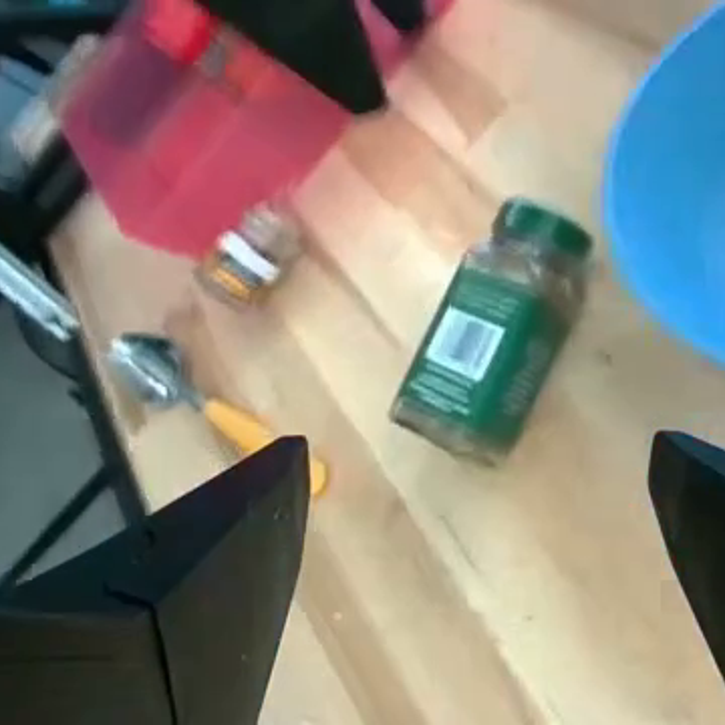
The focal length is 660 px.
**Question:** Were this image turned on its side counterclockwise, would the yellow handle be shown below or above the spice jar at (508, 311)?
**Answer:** Below.

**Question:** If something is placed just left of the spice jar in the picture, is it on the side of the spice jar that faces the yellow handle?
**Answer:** Yes.

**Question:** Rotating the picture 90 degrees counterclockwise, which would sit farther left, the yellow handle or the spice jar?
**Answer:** The spice jar.

